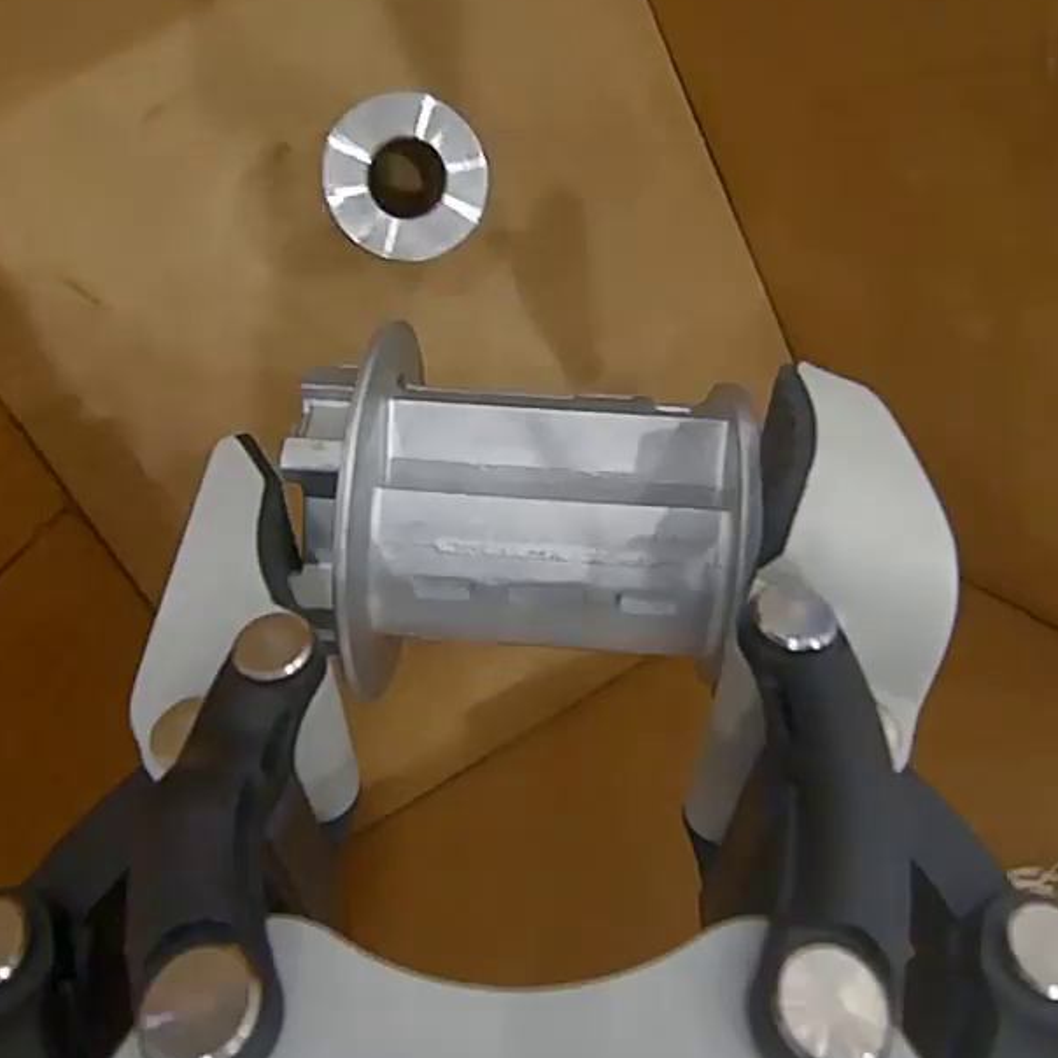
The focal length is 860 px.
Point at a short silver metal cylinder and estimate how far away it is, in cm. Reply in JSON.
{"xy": [507, 519], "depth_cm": 11.1}
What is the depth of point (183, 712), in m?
0.09
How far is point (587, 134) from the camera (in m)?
0.26
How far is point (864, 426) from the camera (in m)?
0.10
